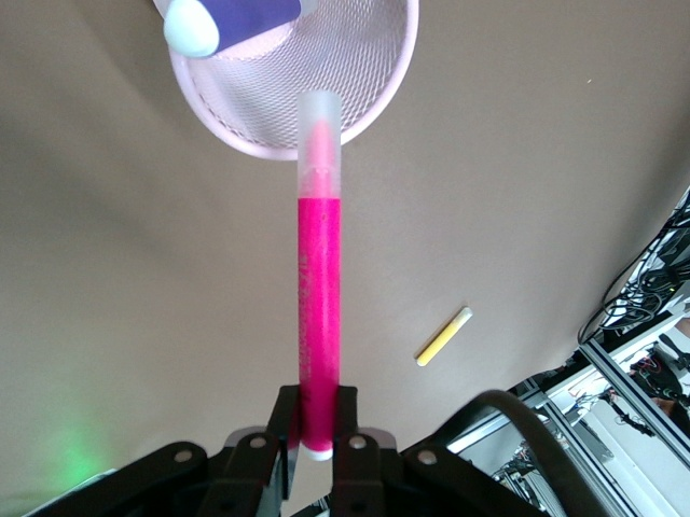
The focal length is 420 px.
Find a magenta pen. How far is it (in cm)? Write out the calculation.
Position in the image: (317, 107)
Endpoints: (319, 91), (319, 459)
Apparent span = 459 - 91 = 368 px
Real span ~ 13.0 cm
Depth = focal length * real span / apparent span = 420 * 13.0 / 368 = 14.8 cm
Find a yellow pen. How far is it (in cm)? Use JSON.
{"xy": [432, 349], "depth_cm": 66.0}
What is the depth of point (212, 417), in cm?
51.4
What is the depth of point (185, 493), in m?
0.104
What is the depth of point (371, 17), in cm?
17.8
